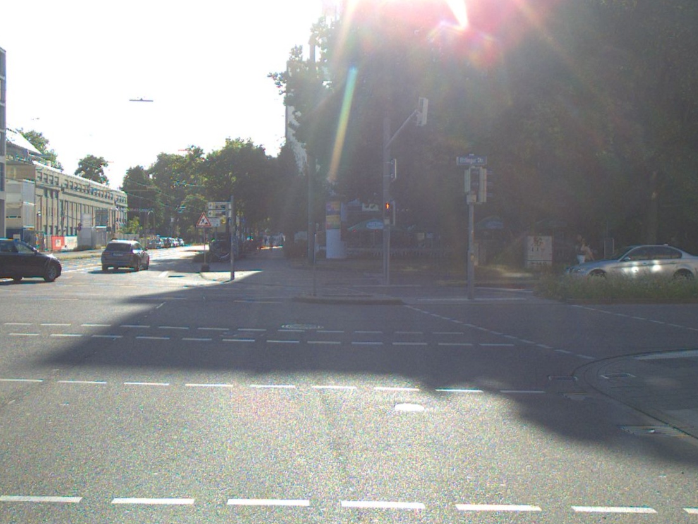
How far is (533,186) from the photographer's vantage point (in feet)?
154

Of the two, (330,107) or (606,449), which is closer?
(606,449)

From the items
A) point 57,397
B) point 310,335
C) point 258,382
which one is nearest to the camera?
point 57,397

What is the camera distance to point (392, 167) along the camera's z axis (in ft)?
149

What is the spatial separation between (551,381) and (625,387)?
2.97ft

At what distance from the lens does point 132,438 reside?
8.16 metres

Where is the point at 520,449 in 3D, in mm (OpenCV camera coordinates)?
(1345, 1408, 8118)

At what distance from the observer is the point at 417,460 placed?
760 cm

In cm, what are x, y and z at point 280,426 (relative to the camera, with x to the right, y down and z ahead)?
(-59, 135, 879)

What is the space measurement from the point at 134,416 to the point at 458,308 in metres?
14.6

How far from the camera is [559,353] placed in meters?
15.3

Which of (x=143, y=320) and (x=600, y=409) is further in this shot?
(x=143, y=320)

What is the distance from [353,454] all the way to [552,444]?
6.92 ft

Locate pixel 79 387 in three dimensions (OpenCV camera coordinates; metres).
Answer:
(-2.88, 1.27, 10.84)

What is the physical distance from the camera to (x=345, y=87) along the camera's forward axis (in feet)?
160

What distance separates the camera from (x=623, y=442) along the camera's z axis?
8564 mm

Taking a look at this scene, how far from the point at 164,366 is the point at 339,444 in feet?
16.5

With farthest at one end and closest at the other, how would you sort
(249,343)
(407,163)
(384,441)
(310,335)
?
(407,163), (310,335), (249,343), (384,441)

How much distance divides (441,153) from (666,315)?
27.2 m

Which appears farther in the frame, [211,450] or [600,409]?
[600,409]

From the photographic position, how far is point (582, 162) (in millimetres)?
43610

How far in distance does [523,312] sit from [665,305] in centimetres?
378

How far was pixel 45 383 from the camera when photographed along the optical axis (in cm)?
1094
